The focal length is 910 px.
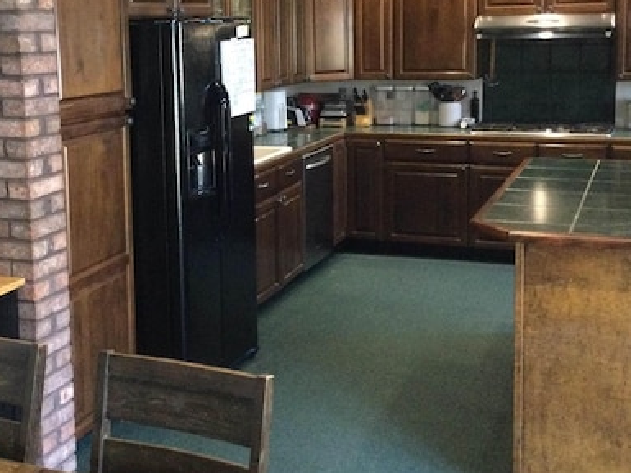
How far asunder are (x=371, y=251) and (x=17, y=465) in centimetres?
505

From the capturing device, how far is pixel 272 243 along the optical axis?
17.5 ft

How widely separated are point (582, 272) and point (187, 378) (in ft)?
5.29

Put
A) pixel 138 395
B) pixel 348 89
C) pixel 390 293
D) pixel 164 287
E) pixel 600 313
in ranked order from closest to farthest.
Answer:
1. pixel 138 395
2. pixel 600 313
3. pixel 164 287
4. pixel 390 293
5. pixel 348 89

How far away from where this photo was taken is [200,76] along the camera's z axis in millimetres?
3790

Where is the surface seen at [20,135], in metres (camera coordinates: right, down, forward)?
(-0.98, -0.34, 2.96)

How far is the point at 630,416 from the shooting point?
302 cm

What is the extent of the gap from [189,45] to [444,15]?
3128 mm

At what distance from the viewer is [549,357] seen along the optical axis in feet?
10.1

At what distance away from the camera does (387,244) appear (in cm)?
670

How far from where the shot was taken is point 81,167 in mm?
3374

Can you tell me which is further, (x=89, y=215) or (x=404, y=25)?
(x=404, y=25)

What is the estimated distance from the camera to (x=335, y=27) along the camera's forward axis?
6.56m

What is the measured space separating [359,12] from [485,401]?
3.47 meters

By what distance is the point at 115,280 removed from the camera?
146 inches

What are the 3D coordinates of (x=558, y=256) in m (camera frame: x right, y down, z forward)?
(0.78, 0.06, 2.99)

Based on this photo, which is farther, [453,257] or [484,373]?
[453,257]

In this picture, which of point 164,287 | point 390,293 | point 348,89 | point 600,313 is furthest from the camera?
point 348,89

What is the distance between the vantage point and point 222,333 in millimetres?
4189

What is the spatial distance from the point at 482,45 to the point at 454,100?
44cm

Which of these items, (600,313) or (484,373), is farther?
(484,373)

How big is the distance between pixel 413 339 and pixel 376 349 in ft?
0.82

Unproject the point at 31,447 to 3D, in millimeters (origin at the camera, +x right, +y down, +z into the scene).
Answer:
(-604, 449, 1937)
